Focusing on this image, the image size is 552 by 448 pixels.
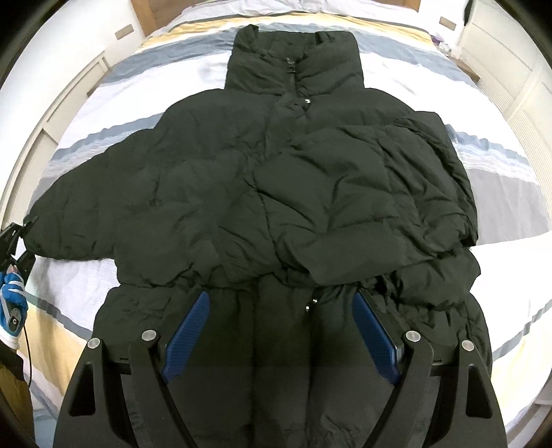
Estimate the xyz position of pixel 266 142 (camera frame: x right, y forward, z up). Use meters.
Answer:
(-0.019, 0.258, 0.121)

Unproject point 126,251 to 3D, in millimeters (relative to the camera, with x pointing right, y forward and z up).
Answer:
(-173, 191, -19)

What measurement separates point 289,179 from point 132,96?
58.3cm

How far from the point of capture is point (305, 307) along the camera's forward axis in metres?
0.181

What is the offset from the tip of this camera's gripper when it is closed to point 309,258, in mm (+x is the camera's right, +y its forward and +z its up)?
(22, 42, 17)

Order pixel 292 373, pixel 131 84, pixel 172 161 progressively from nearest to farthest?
pixel 292 373 → pixel 172 161 → pixel 131 84

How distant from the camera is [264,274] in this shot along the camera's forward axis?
193 millimetres

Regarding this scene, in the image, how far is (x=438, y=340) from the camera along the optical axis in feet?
0.502

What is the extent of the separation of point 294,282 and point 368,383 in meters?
0.113

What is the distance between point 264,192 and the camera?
0.682 feet

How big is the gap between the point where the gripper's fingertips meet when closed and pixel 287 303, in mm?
56

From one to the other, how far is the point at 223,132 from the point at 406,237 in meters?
0.262

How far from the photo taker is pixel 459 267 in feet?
0.519

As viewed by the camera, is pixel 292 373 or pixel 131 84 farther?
pixel 131 84

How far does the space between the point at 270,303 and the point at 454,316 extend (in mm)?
208

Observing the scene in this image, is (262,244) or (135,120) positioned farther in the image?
(135,120)

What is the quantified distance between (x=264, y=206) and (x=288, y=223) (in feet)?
0.100

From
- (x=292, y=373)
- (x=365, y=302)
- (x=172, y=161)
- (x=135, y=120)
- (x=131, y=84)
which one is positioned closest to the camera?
(x=365, y=302)

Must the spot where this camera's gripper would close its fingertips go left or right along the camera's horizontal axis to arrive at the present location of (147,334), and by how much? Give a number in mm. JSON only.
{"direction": "left", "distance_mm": 56}

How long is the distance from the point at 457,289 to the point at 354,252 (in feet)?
0.408

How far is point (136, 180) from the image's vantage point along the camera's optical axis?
0.797ft

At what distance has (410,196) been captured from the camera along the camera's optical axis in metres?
0.183

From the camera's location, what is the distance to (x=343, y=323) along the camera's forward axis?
0.534ft

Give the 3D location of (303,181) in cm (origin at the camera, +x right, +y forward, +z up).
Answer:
(2.1, 20.0, 5.2)

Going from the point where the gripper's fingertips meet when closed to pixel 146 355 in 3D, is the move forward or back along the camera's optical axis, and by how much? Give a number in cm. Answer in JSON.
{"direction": "back", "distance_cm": 7.3}

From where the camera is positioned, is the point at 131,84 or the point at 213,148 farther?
the point at 131,84

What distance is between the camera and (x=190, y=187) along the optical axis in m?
0.233
